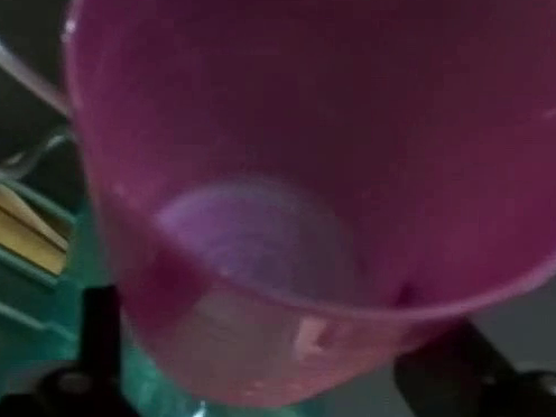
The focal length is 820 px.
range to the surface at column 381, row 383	28.3 cm
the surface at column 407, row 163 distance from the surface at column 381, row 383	13.6 cm
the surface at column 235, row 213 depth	18.7 cm
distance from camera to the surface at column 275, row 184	18.9 cm
